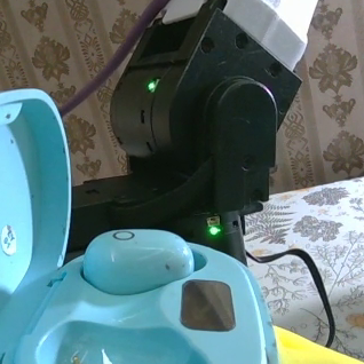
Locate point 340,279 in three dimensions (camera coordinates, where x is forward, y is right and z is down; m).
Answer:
(0.477, 0.164, 0.102)

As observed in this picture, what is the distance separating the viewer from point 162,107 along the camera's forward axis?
0.620ft

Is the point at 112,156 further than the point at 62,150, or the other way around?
the point at 112,156

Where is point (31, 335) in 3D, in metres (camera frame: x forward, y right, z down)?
(0.064, -0.022, 0.023)

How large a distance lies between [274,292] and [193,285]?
426 mm

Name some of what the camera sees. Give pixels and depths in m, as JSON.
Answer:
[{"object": "charging case", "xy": [147, 350], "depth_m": 0.066}]

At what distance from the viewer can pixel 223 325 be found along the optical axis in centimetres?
6.8

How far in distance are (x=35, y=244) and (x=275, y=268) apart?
1.513 feet

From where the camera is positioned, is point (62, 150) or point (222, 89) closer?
point (62, 150)

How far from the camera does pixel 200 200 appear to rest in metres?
0.190

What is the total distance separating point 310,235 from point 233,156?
0.416m

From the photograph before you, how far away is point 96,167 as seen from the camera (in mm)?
786

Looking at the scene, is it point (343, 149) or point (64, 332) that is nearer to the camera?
point (64, 332)

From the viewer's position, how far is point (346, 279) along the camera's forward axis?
1.551ft

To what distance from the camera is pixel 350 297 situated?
449 mm

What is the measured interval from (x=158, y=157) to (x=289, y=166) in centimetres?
57.6

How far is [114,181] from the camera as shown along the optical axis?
0.748 feet

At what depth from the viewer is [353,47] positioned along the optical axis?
676 mm
